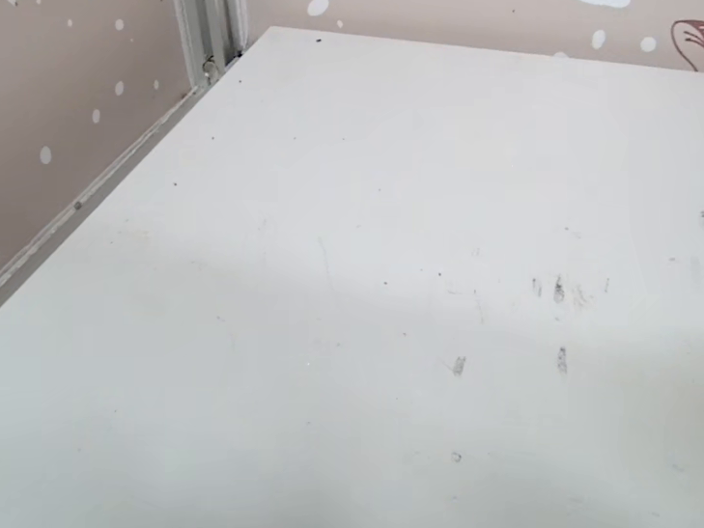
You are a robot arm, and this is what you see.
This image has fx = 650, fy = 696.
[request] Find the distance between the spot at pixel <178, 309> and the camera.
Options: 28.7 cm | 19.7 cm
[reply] 28.7 cm
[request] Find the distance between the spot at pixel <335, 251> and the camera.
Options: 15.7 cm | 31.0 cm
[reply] 31.0 cm
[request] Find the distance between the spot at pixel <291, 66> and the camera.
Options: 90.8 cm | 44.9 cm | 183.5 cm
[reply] 44.9 cm
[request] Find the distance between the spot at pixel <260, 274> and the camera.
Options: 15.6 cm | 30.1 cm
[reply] 30.1 cm
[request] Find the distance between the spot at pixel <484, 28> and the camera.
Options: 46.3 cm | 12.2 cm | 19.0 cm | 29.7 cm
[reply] 46.3 cm
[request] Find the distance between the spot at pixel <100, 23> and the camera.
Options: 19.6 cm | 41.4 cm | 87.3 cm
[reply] 41.4 cm
